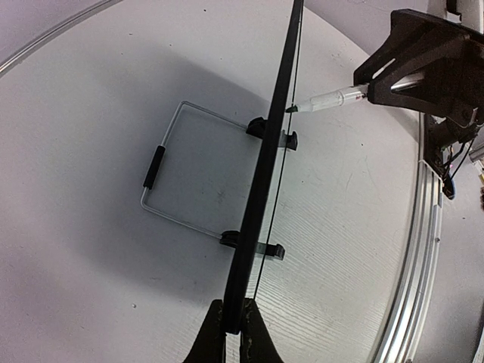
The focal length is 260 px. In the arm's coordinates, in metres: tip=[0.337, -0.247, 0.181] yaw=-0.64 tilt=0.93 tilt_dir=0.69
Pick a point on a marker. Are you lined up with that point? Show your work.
Marker: pixel (350, 94)
Spot straight below the gripper: (184, 296)
Error right in the image ≈ 0.062 m
Error up in the image ≈ 0.109 m
Image right, in the arm's axes = (cos(yaw), sin(yaw)) = (cos(-0.64), sin(-0.64)) = (0.802, -0.597)
Image up, in the arm's axes = (-sin(yaw), cos(yaw)) = (0.597, 0.802)
Move = error right × image right + error up × image up = 0.062 × (0.802, -0.597) + 0.109 × (0.597, 0.802) = (0.115, 0.050) m
New position = tip + move = (0.337, -0.247) + (0.115, 0.050) = (0.452, -0.197) m
Length of the move = √(0.115² + 0.050²) = 0.125 m
Lined up (within 0.02 m)? 0.125 ≥ 0.02, so no
